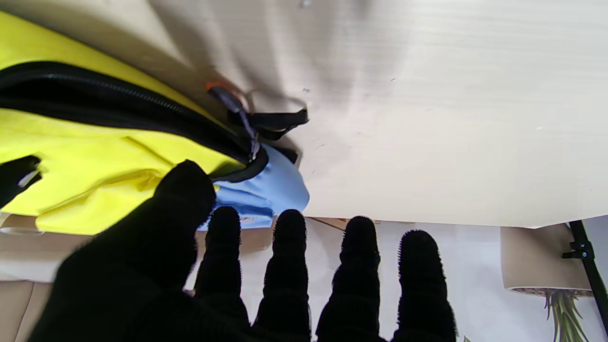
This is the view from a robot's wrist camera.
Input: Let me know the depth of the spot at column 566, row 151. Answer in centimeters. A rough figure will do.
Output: 23 cm from the camera.
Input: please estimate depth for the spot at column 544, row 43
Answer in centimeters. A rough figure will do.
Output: The spot at column 544, row 43 sits about 12 cm away.
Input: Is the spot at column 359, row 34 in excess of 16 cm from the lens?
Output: no
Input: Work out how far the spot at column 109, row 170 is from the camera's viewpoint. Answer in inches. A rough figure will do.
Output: 7 in, roughly.
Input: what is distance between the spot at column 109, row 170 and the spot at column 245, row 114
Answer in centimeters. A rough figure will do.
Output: That's roughly 11 cm.
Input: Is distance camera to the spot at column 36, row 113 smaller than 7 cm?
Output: no
